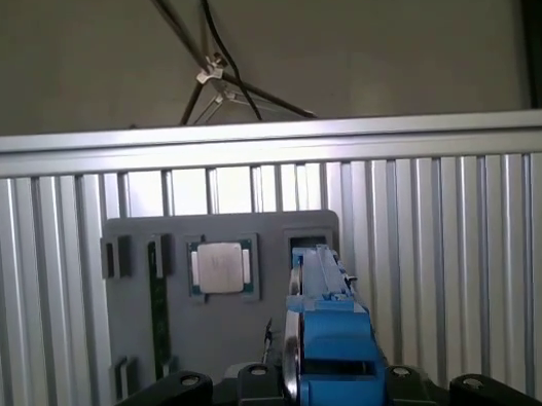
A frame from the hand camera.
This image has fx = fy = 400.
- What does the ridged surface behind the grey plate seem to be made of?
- It seems to be made of silvery metal, probably aluminium.
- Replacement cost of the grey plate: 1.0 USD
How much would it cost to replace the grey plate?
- 1.0 USD
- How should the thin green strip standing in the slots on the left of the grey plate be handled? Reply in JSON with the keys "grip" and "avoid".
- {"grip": "hold it gently by its edges", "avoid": "bending it or squeezing its flat faces"}
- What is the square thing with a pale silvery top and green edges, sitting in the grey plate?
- It looks like a computer processor chip.
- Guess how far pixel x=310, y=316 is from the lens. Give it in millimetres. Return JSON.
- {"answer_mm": 110}
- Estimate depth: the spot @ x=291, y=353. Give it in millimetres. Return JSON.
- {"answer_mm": 106}
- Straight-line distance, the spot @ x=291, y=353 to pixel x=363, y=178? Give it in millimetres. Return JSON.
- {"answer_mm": 268}
